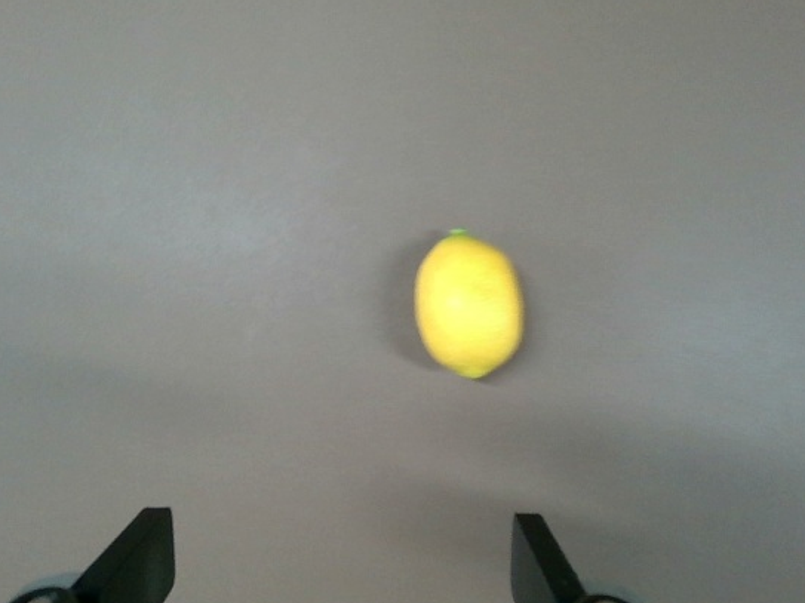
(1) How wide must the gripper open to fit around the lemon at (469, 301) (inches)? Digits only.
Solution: 2.5
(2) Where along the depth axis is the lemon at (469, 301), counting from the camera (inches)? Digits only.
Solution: 13.1
